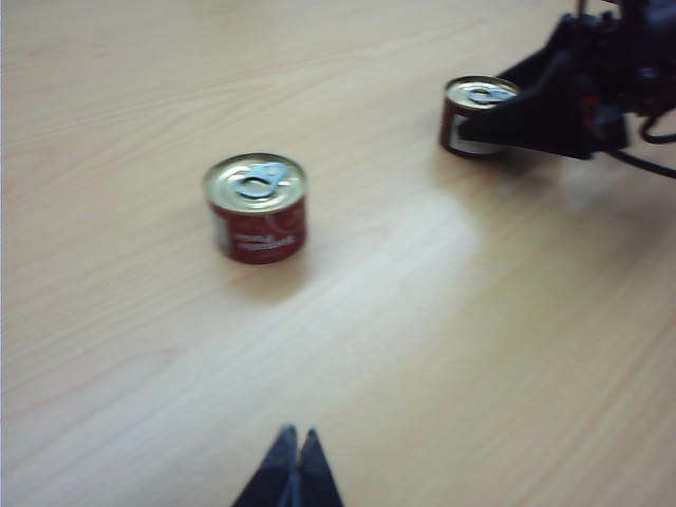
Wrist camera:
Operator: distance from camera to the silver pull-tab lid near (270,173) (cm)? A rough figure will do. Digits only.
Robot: 26
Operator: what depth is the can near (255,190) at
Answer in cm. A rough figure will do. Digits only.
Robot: 25
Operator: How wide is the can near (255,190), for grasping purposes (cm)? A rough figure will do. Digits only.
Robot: 5
